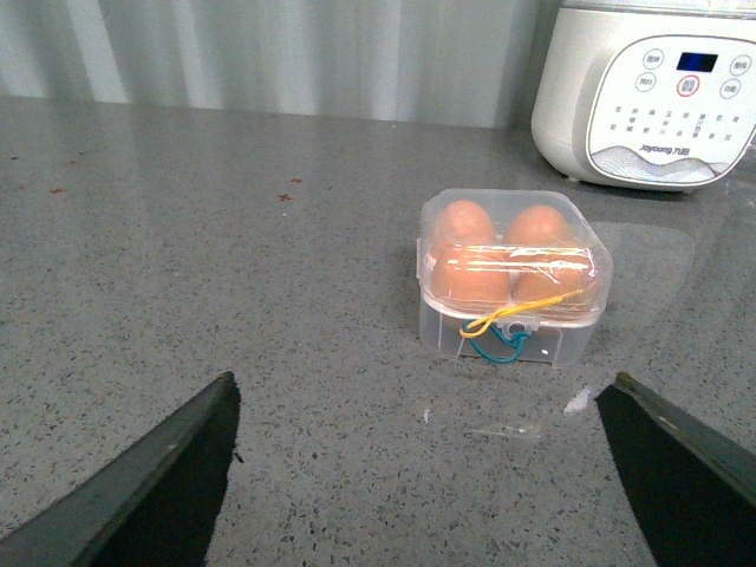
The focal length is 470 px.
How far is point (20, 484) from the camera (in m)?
0.185
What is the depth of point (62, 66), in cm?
71.9
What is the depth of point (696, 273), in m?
0.359
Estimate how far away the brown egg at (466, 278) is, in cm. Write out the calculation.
Physical span: about 3.9 cm
Edges: (433, 275), (509, 283)
Span in the image = sqrt((509 - 433)^2 + (283 - 275)^2) = 76 px
Depth = focal length * physical span / span in the image = 470 * 3.9 / 76 = 24.1 cm
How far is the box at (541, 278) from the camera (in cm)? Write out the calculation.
Physical span: about 9.8 cm
Edges: (417, 273), (609, 281)
Span in the image = sqrt((609 - 417)^2 + (281 - 273)^2) = 192 px
Depth = focal length * physical span / span in the image = 470 * 9.8 / 192 = 24.0 cm
